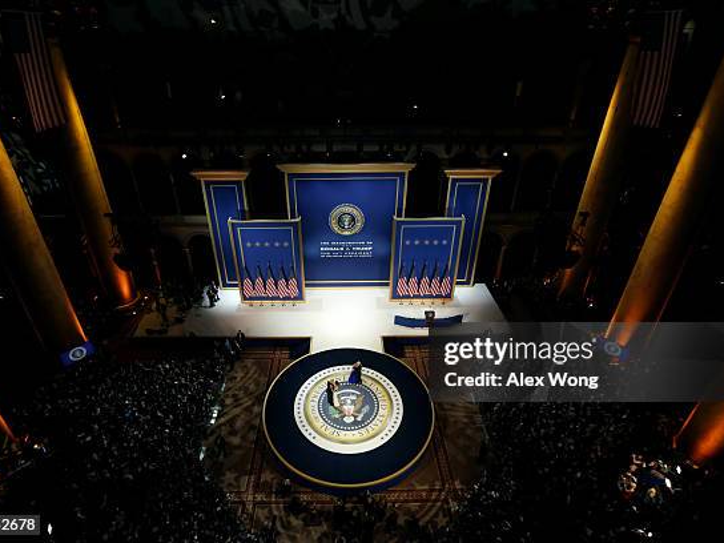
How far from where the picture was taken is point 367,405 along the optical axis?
10.8 meters

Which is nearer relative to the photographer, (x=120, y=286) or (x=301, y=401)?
(x=301, y=401)

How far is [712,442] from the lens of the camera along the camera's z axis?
9534 millimetres

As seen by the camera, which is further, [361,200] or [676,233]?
[361,200]

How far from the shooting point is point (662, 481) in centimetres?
868

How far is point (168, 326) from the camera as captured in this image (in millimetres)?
14287

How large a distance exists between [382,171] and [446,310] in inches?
230

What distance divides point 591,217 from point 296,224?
10.5 m

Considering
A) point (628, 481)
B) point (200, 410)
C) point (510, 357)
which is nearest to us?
point (628, 481)

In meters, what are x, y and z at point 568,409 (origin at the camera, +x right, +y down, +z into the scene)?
(5.19, 3.46, 10.14)

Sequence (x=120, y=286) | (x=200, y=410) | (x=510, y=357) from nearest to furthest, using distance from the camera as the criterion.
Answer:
(x=200, y=410) → (x=510, y=357) → (x=120, y=286)

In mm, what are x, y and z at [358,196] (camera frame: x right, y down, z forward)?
(-131, -2720, 14477)

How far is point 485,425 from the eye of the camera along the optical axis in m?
10.9

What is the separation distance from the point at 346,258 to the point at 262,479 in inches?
333

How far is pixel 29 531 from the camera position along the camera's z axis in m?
7.55

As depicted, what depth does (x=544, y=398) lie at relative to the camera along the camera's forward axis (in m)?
10.7

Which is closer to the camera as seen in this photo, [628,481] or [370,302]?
[628,481]

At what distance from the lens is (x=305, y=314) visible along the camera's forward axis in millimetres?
15113

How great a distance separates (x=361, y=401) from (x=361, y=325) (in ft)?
13.5

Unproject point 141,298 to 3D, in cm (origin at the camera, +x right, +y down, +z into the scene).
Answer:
(-876, 109, 1573)

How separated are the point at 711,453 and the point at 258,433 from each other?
11.1 metres

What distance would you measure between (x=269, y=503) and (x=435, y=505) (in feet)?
12.5

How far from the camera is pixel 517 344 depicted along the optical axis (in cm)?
1293
